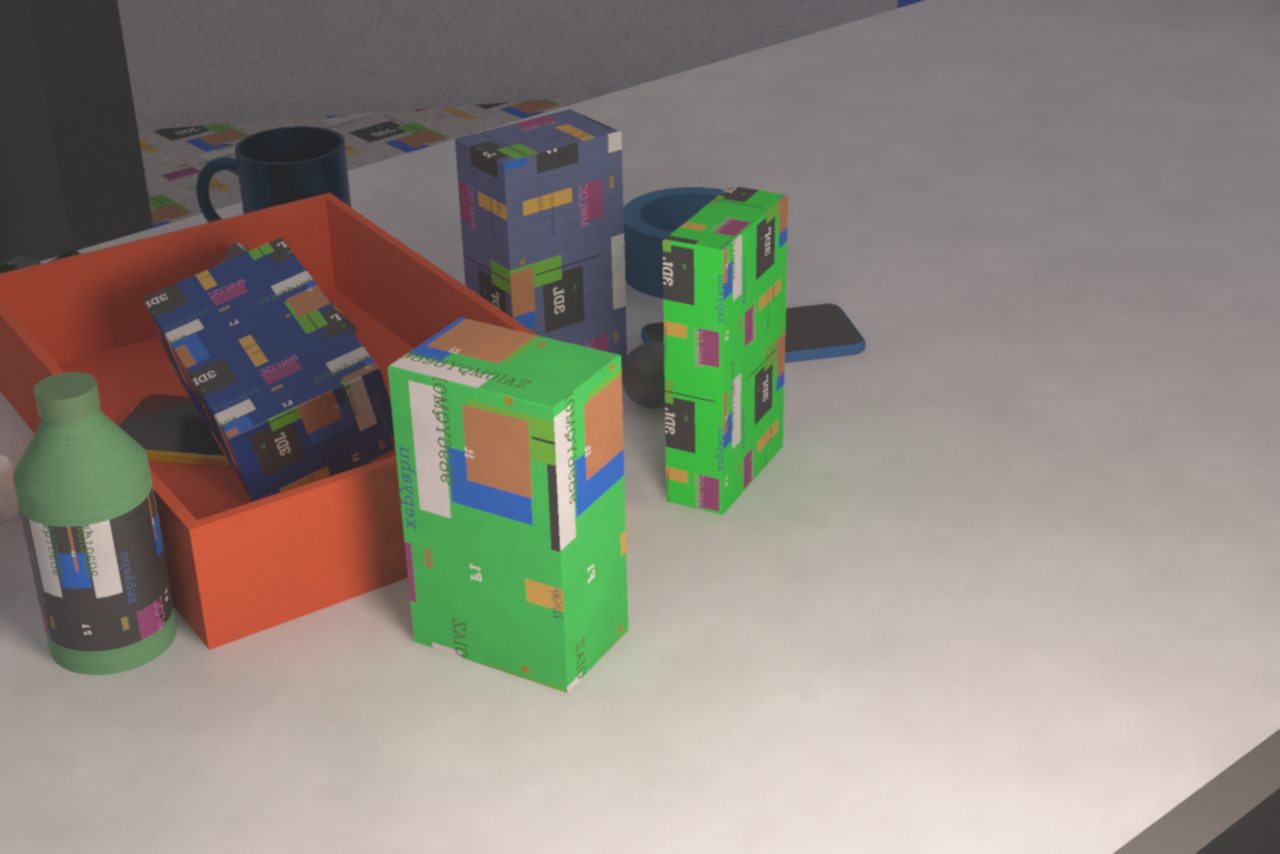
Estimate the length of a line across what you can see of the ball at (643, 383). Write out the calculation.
True size ≈ 3.9 cm
Opposite edges: (643, 344), (643, 405)
Apparent size = 405 - 344 = 61 px
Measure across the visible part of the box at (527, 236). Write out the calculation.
True size ≈ 10.5 cm
Opposite edges: (462, 238), (623, 234)
Apparent size = √((623 - 462)² + (238 - 234)²) = 161 px
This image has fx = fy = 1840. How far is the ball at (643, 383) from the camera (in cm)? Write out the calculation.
Distance from the camera = focal length × true size / apparent size = 1840 × 3.9 / 61 = 117.6 cm
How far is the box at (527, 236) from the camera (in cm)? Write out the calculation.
Distance from the camera = focal length × true size / apparent size = 1840 × 10.5 / 161 = 120.0 cm
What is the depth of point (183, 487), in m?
1.12
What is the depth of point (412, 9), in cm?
413.6
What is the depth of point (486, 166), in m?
1.15
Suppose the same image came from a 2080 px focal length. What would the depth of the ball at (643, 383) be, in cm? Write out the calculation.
Distance from the camera = focal length × true size / apparent size = 2080 × 3.9 / 61 = 133.0 cm
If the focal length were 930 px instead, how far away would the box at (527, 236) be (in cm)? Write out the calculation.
Distance from the camera = focal length × true size / apparent size = 930 × 10.5 / 161 = 60.7 cm
